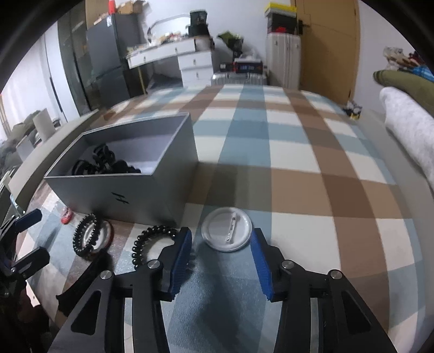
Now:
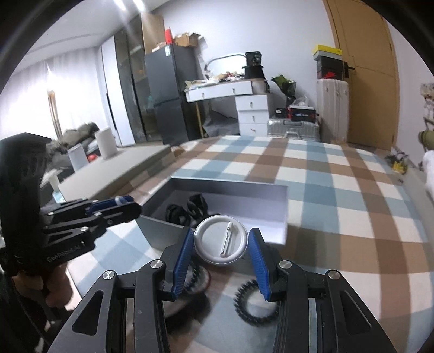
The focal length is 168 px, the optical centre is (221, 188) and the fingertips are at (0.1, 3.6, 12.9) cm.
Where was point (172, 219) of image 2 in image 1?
[77, 175]
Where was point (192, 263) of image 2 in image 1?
[94, 218]
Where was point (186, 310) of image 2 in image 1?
[89, 272]
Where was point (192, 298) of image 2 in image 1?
[94, 258]
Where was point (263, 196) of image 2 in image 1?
[159, 132]
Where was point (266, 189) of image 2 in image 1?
[161, 124]
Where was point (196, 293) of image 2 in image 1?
[98, 251]
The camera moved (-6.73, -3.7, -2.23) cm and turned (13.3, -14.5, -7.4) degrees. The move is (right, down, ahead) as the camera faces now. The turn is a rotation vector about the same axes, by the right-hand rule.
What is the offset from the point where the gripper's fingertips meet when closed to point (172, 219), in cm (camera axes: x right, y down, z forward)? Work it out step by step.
Same point in image 1: (77, 175)
Lens distortion: too large to triangulate
Estimated depth ≈ 20.9 cm
Right of the camera ≈ -6.4 cm
Down from the camera ≈ 4.0 cm
From the fingertips = (right, down, depth) - fingertips = (-6.4, 4.0, 20.9) - (0.1, 3.6, 12.9) = (-6.5, 0.4, 8.0) cm
Is that point where the fingertips would close? no
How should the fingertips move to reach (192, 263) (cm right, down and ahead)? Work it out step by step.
Same point in image 1: (94, 218)
Lens distortion: too large to triangulate
Estimated depth ≈ 18.5 cm
Right of the camera ≈ -3.6 cm
Down from the camera ≈ 9.0 cm
From the fingertips = (right, down, depth) - fingertips = (-3.6, 9.0, 18.5) - (0.1, 3.6, 12.9) = (-3.7, 5.4, 5.6) cm
Is that point where the fingertips would close? no
